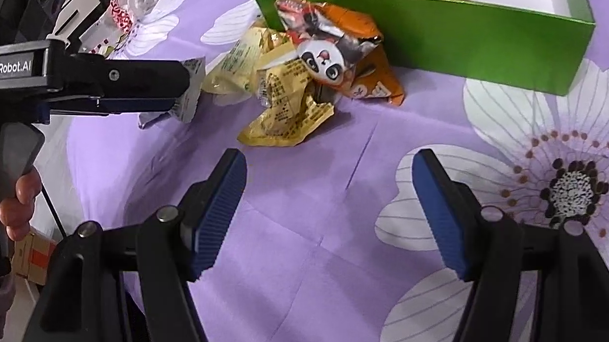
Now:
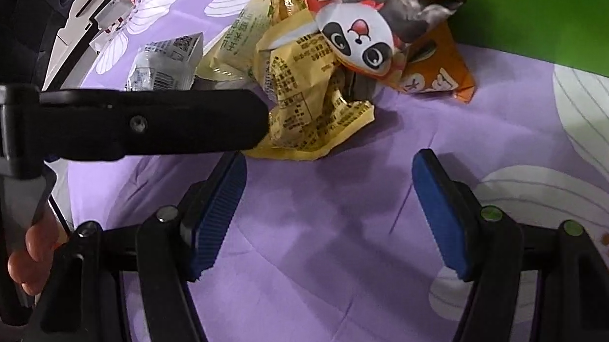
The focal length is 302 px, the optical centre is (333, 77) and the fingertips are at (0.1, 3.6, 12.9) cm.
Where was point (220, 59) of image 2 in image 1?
[221, 77]
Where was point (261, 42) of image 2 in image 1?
[258, 64]
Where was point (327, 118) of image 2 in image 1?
[303, 115]
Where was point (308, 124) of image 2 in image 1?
[291, 118]
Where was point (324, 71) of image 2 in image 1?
[301, 83]
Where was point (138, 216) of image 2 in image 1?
[138, 213]
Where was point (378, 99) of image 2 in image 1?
[338, 104]
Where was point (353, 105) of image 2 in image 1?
[320, 105]
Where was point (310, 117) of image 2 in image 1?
[292, 113]
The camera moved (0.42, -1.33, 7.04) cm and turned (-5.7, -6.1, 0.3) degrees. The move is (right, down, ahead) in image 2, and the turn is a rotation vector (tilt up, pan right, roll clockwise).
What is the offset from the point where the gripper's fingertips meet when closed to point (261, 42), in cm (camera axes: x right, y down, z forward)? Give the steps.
Same point in image 1: (258, 64)
Lens distortion: small
Without the rotation = (258, 64) rotated by (5.7, 6.1, -0.3) degrees = (291, 35)
Shift in x = 291 - 261 = 30 px
Pixels from centre = 291 - 333 = -42 px
Depth = (focal length * move right - pixels from centre * move ahead) / shift = (302 * 0.42 - (-42) * 7.04) / 30 = (126.84 - (-295.68)) / 30 = 422.52 / 30 = 14.1 cm
Right of the camera = (x - centre x) * depth / focal length = (261 - 333) * 14.1 / 302 = -3.4 cm
Down from the camera = (y - centre y) * depth / focal length = (42 - 77) * 14.1 / 302 = -1.6 cm
Offset = (right, down, depth) - fingertips = (-3.4, -1.6, 14.1) - (0.1, 3.6, 12.9) = (-3.5, -5.2, 1.2) cm
Would closing now pinch that exact spot? no
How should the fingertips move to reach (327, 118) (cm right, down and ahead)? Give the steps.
Same point in image 1: (303, 115)
Lens distortion: small
Without the rotation = (303, 115) rotated by (5.7, 6.1, -0.3) degrees = (335, 85)
Shift in y = 85 - 118 = -33 px
Pixels from centre = 85 - 77 = 8 px
Depth = (focal length * move down - pixels from centre * move ahead) / shift = (302 * (-1.33) - 8 * 7.04) / (-33) = (-401.66 - 56.32) / (-33) = -457.98 / (-33) = 13.9 cm
Right of the camera = (x - centre x) * depth / focal length = (327 - 333) * 13.9 / 302 = -0.3 cm
Down from the camera = (y - centre y) * depth / focal length = (118 - 77) * 13.9 / 302 = 1.9 cm
Offset = (right, down, depth) - fingertips = (-0.3, 1.9, 13.9) - (0.1, 3.6, 12.9) = (-0.4, -1.7, 1.0) cm
Would closing now pinch that exact spot? maybe
